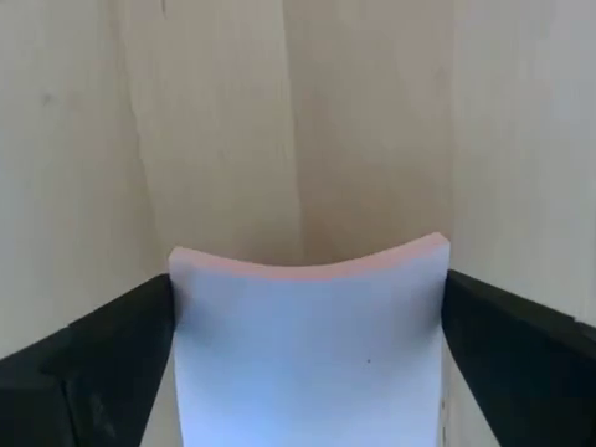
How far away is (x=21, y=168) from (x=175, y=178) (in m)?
0.047

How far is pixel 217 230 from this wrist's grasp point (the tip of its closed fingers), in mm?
36

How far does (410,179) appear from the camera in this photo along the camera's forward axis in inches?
4.91

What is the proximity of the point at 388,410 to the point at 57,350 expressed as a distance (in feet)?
0.260

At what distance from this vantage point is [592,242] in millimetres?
134

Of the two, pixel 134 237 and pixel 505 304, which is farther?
pixel 134 237

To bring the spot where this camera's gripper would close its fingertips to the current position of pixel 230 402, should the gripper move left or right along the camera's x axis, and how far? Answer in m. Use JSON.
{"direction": "left", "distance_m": 0.020}

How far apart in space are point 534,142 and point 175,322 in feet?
0.380

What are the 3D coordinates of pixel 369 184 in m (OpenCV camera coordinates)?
(0.021, -0.012, 0.124)

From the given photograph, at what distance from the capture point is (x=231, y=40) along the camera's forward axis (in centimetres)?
11.1

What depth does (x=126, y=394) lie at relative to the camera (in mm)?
74

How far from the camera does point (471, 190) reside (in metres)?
0.127

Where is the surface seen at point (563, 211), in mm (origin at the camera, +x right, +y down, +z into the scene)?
(83, -4, 130)

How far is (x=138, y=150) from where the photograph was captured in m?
0.117

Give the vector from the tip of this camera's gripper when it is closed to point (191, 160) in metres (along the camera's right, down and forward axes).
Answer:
(-0.035, -0.037, 0.009)

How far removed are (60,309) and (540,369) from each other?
5.27 inches

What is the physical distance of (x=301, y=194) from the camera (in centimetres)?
12.3

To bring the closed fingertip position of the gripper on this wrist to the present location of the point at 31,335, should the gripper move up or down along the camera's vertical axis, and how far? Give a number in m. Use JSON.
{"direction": "down", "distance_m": 0.020}

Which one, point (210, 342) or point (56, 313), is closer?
point (210, 342)

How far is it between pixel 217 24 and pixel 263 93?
0.023 meters

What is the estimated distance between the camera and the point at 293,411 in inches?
3.86

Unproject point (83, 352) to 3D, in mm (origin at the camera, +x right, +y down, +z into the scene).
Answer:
(-34, 20, 61)

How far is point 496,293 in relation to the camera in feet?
0.302

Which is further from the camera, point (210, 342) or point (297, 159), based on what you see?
point (297, 159)
